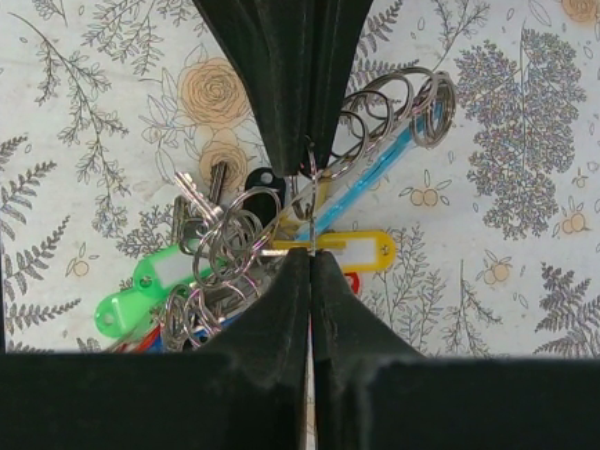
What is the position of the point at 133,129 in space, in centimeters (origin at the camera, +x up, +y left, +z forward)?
(5.1, 8.8, 28.6)

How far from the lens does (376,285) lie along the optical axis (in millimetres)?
302

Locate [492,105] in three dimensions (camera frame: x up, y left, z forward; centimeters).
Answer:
(7.2, -11.5, 31.6)

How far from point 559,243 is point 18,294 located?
30.0cm

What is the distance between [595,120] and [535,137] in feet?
0.141

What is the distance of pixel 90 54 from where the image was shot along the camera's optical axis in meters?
0.284

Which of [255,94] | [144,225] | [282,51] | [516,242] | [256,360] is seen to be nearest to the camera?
[256,360]

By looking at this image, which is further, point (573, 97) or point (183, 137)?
point (573, 97)

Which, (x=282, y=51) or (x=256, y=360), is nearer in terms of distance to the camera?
(x=256, y=360)

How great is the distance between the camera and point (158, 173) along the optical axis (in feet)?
0.942

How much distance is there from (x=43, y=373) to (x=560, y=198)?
33.5 centimetres

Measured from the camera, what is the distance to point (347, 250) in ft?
0.973

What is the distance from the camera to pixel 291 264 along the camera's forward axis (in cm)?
13.2

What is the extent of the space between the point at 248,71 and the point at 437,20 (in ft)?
0.702

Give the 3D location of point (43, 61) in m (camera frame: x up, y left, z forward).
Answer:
(0.086, 0.134, 0.281)

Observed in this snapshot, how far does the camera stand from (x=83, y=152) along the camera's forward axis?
282mm

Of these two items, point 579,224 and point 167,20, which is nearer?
point 167,20

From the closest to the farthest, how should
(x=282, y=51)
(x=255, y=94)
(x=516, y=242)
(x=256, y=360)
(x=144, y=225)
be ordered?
1. (x=256, y=360)
2. (x=282, y=51)
3. (x=255, y=94)
4. (x=144, y=225)
5. (x=516, y=242)

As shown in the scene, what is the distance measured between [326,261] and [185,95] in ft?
0.619

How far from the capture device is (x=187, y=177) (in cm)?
28.8

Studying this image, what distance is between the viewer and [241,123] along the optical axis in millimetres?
294

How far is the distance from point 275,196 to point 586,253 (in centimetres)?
19.1

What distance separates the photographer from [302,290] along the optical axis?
4.41 inches
